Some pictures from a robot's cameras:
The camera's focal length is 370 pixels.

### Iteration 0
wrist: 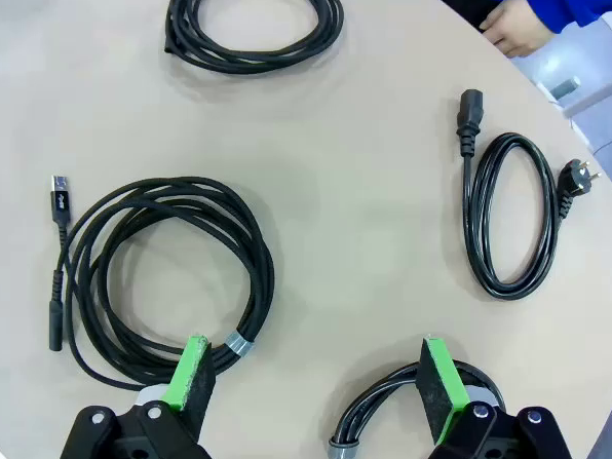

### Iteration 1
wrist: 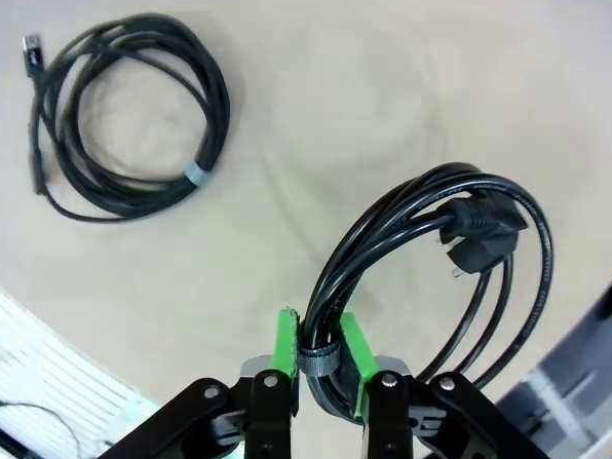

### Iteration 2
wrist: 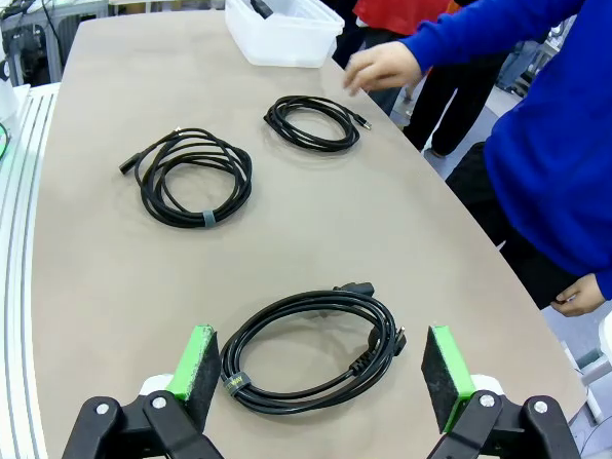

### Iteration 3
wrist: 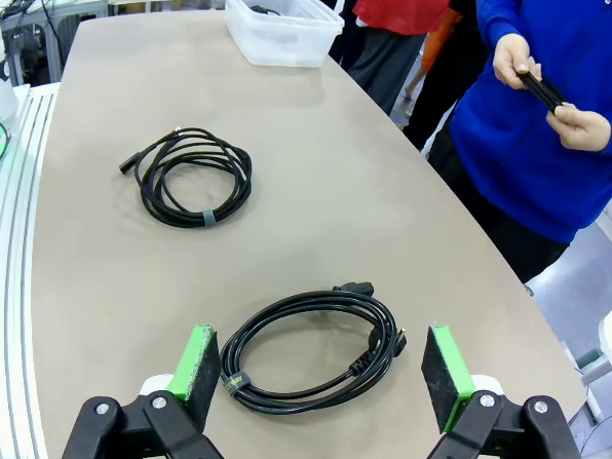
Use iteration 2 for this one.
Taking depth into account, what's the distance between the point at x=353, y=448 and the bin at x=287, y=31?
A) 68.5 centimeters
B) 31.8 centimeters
A

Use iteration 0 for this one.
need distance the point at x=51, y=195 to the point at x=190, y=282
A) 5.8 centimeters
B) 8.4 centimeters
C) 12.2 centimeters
C

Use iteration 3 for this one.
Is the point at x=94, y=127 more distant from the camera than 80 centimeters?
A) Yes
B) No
B

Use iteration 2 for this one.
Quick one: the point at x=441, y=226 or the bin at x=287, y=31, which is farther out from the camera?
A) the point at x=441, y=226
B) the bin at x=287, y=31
B

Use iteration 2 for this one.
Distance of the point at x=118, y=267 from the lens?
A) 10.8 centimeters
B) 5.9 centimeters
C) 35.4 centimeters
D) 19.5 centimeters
C

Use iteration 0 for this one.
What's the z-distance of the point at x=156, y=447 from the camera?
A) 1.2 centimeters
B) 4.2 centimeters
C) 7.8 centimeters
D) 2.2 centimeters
C

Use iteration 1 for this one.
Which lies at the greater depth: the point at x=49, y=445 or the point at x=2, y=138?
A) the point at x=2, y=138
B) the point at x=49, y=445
B

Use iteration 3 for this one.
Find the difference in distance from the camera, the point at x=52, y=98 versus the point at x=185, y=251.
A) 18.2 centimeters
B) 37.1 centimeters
B

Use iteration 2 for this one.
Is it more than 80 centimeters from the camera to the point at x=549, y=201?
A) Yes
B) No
B

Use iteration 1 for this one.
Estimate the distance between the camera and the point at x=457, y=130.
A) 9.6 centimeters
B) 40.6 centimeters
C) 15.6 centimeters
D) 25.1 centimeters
D

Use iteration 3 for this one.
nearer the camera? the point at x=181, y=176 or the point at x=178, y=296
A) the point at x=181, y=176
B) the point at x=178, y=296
B

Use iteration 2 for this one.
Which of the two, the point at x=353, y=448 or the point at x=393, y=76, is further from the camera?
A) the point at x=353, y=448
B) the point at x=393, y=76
B

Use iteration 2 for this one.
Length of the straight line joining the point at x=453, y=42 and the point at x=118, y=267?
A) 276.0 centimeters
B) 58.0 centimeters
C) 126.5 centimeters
B

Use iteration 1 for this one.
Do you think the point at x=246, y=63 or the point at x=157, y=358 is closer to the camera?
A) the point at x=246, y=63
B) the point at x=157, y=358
A

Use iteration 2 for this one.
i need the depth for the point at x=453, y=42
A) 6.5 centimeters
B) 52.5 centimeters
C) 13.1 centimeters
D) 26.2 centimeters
B

